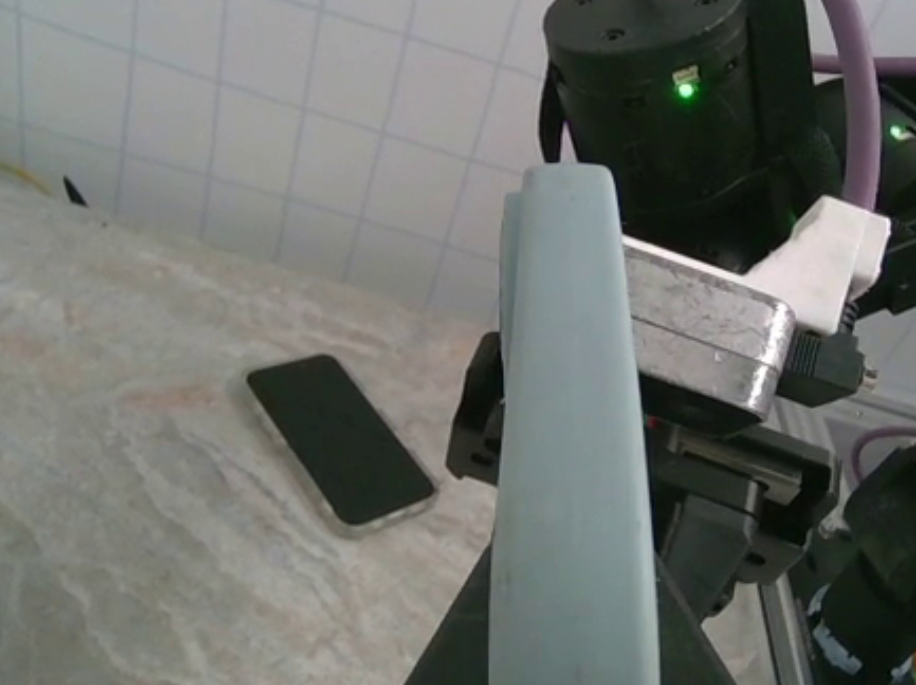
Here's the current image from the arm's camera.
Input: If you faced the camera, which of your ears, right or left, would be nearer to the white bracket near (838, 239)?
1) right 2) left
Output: 2) left
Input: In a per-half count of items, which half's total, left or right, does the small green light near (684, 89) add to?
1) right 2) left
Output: 1) right
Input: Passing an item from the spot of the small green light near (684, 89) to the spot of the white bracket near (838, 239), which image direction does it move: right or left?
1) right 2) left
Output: 1) right
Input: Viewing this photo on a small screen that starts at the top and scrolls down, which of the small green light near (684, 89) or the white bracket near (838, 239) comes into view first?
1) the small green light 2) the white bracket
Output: 1) the small green light
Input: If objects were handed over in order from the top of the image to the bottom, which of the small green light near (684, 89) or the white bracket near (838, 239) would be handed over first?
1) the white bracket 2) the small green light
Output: 2) the small green light
